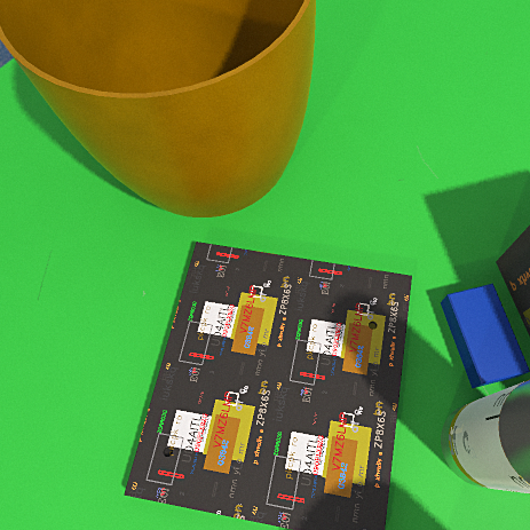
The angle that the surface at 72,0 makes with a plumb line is 3 degrees.
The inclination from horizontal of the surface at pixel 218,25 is 81 degrees.
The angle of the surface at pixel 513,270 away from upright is 0 degrees.
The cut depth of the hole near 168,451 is 0.003m.
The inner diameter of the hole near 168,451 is 0.005m.
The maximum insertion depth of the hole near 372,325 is 0.004m.
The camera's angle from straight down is 25 degrees.
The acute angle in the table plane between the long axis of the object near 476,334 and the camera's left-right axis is 78 degrees.
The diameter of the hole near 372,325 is 0.005m.
